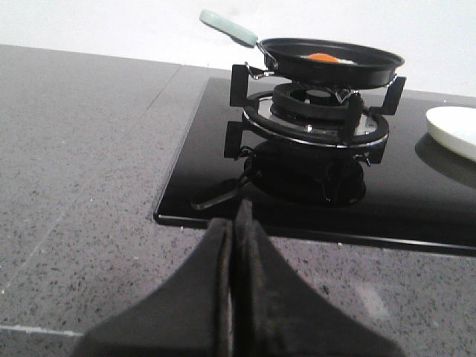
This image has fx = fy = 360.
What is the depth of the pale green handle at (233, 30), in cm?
36.6
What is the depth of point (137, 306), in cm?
6.1
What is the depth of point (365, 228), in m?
0.259
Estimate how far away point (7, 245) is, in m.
0.212
